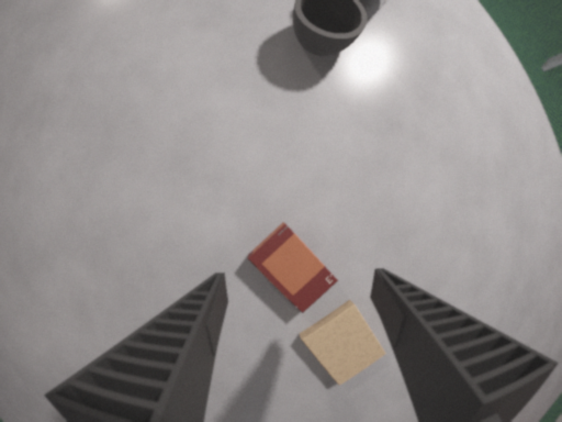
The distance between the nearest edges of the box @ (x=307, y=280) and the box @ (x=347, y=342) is 2.0cm.
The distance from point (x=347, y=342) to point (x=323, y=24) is 25.5cm.
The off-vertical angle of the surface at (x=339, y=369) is 90 deg.
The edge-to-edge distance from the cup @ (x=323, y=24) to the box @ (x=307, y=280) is 12.7cm.
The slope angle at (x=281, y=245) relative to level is 0 deg.
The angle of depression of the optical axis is 84 deg.
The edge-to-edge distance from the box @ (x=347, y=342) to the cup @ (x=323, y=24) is 18.6cm.
